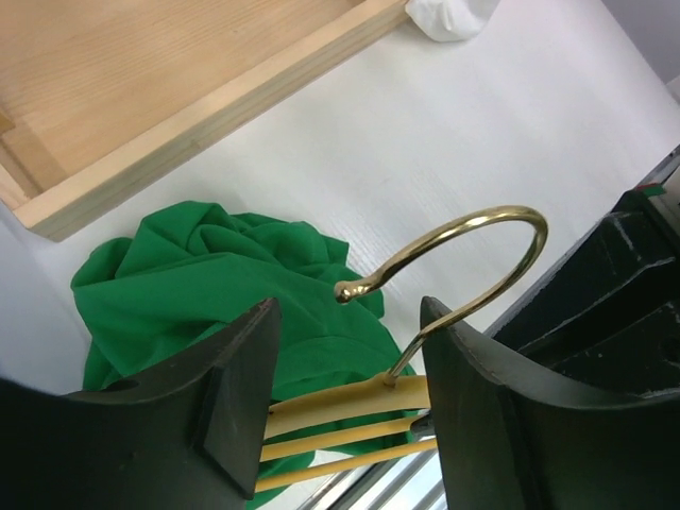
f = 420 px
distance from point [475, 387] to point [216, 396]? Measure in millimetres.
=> Around 52mm
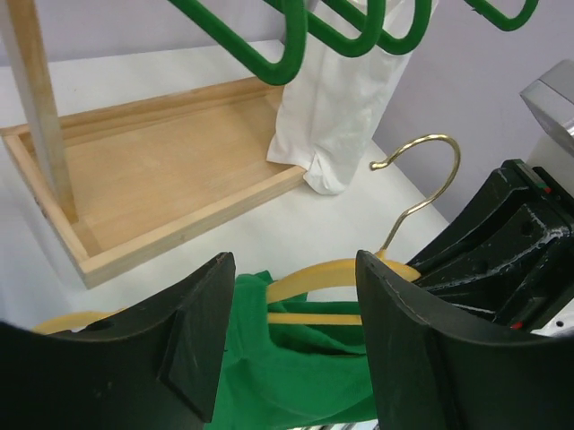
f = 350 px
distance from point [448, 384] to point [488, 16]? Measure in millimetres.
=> Around 448mm
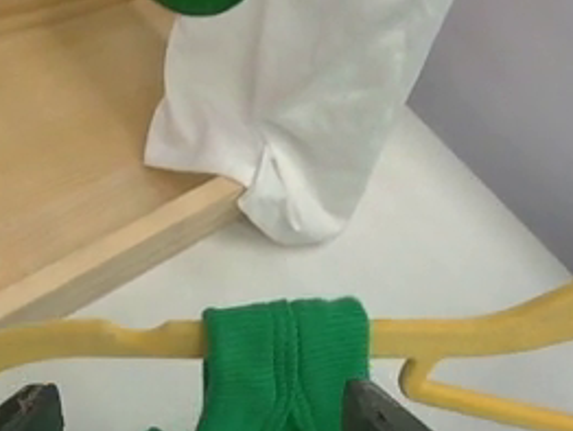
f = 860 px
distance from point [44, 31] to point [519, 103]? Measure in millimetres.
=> Around 424mm
